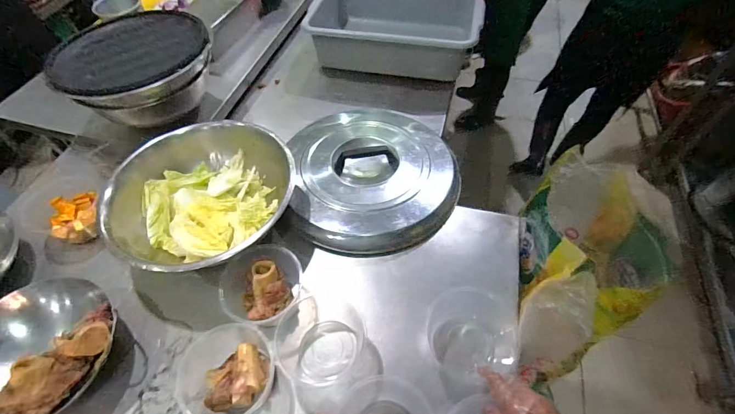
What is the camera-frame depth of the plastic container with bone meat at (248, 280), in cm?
66.6
